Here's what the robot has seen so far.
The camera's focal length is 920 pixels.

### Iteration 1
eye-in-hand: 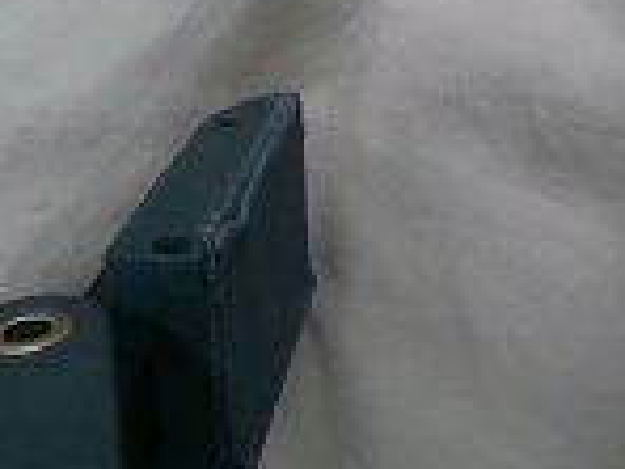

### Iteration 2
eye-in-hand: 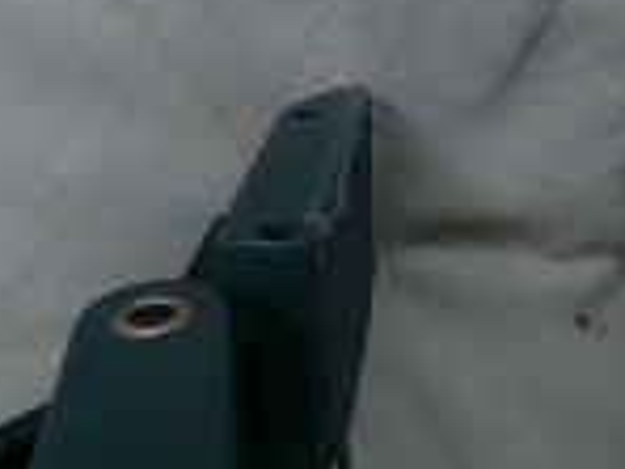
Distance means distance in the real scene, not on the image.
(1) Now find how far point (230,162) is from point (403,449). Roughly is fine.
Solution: My estimate is 4 cm.
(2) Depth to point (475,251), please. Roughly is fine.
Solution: About 10 cm.
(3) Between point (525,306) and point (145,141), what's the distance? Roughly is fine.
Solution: Around 5 cm, point to point.
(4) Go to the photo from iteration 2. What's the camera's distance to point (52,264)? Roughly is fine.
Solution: Depth: 11 cm.
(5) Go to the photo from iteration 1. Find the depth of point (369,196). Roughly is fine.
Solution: Roughly 12 cm.
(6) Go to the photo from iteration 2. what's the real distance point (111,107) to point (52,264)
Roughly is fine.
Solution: About 2 cm.
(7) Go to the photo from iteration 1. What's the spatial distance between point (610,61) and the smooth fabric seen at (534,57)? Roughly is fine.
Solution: The distance is about 1 cm.
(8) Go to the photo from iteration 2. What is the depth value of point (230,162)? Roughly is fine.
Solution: The depth is 11 cm.
